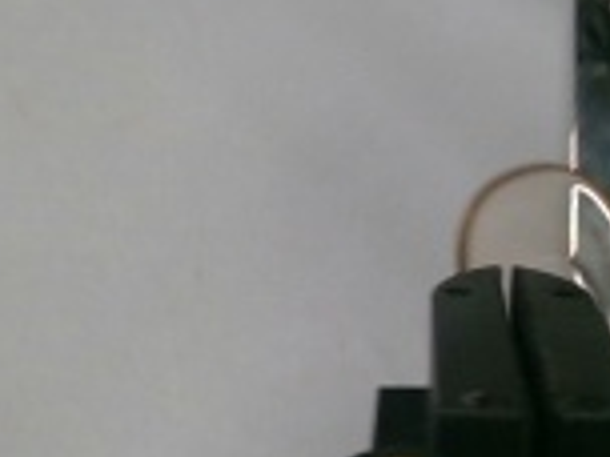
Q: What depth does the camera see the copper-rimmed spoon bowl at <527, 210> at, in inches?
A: Approximately 6 in.
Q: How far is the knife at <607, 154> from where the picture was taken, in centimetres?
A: 15 cm or so.
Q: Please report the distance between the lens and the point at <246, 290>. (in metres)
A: Somewhere near 0.15 m.
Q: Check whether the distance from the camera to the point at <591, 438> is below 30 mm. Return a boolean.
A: false
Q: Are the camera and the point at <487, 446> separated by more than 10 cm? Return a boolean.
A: false
